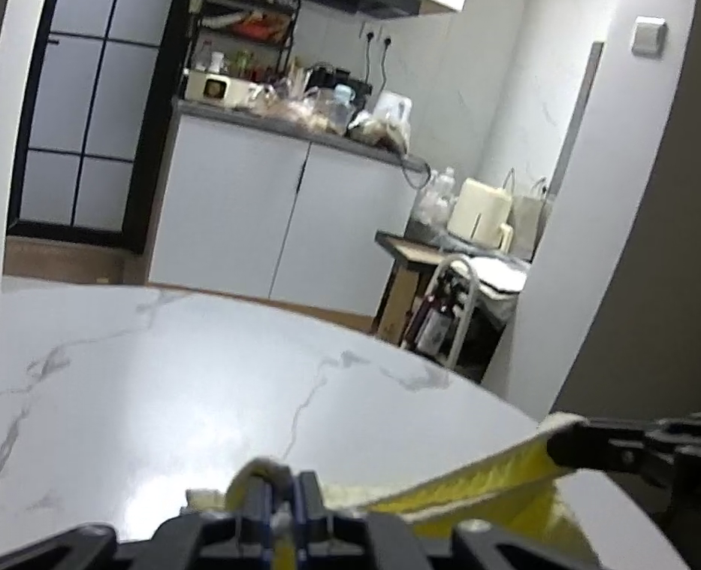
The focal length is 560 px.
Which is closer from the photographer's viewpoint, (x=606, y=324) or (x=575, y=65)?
(x=606, y=324)

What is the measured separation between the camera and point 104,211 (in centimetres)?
233.5

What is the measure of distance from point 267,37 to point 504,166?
125.9cm

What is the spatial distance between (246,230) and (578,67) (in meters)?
1.653

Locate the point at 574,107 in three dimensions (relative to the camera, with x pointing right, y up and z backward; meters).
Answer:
(1.007, 0.804, -2.260)

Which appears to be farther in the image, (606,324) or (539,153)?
(539,153)

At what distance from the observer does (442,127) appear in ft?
8.761

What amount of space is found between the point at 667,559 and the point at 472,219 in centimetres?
201.2

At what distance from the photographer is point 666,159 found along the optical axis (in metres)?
1.022

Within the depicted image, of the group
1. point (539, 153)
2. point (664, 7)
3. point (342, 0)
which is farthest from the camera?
point (539, 153)

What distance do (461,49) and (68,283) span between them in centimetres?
210.7

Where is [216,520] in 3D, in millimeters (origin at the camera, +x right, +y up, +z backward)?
(-25, -45, -98)

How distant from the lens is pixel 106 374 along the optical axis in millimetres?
304

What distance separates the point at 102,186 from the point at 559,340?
1.995 m

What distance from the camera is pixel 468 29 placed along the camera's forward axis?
8.341 feet

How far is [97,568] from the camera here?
0.073 metres

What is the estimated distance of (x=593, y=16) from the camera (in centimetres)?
217.7

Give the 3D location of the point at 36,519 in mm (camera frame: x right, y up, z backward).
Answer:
(-126, -93, -185)

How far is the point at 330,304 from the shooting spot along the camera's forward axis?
2.298 m

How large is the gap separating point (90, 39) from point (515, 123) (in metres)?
1.985

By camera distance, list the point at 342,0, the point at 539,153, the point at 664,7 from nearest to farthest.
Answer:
the point at 664,7 < the point at 342,0 < the point at 539,153

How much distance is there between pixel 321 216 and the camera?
6.995ft

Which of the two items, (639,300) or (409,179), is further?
(409,179)
